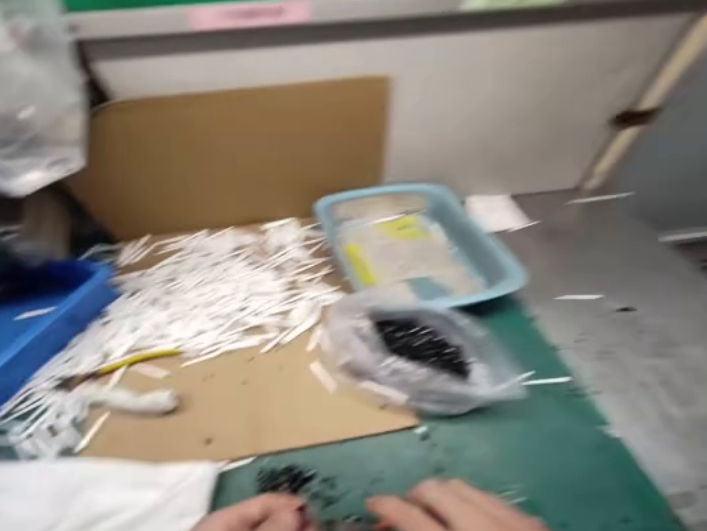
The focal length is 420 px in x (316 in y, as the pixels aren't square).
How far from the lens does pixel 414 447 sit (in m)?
0.434

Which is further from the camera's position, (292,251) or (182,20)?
(292,251)

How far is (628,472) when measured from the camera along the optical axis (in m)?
0.421

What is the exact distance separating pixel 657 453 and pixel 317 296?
43.3cm

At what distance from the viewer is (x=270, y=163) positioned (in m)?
0.588

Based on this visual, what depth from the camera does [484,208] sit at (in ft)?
2.420

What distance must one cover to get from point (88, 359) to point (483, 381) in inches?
18.41

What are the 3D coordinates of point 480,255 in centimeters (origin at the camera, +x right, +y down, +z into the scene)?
(17.6, -1.8, 59.2)

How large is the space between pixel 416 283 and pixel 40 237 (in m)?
0.473

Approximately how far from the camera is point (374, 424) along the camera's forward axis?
0.444 m

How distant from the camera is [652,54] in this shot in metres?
0.548

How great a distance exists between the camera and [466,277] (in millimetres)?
599

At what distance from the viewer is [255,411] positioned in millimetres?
454

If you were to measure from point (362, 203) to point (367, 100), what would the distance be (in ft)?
0.719

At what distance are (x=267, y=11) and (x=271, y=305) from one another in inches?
16.58

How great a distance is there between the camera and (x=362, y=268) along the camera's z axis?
1.970 ft

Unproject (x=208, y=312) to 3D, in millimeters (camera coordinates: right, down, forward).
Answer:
(-192, 84, 548)

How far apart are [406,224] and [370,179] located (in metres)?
0.110

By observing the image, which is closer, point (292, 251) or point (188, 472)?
point (188, 472)

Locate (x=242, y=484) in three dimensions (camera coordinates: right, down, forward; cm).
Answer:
(-10.9, 28.7, 40.2)
